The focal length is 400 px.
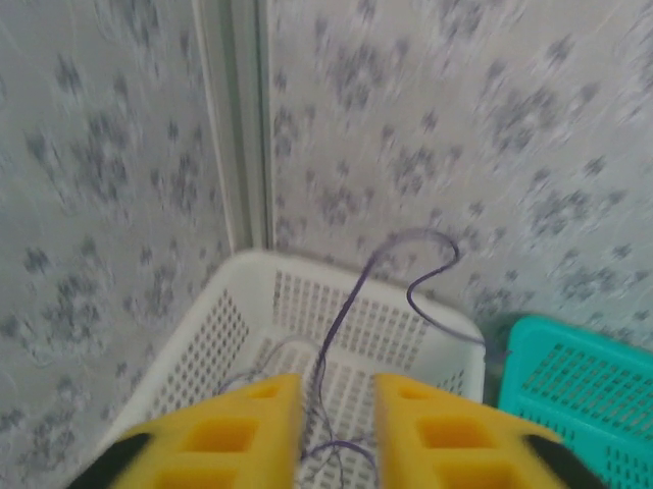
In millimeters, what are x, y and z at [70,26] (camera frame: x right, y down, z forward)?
(-111, -93, 169)

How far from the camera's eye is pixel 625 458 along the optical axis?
40.8cm

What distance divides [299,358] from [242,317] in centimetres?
7.9

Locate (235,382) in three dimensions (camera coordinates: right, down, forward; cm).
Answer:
(-10.2, 14.5, 42.2)

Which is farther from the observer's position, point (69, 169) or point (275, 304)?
point (275, 304)

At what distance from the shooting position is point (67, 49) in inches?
6.74

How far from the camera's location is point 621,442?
41.6 cm

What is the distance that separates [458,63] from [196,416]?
25.4cm

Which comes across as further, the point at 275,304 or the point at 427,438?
the point at 275,304

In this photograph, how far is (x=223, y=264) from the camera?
0.40 meters

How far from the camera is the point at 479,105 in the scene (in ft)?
0.87

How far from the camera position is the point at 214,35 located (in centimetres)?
25.7

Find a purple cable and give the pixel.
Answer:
[352, 295]

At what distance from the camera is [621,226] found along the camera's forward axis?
296 millimetres

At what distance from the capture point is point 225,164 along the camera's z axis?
337 mm

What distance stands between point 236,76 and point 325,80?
6.4 cm

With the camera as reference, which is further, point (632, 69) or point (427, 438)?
point (632, 69)

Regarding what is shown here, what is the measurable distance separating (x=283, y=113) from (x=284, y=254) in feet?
0.59
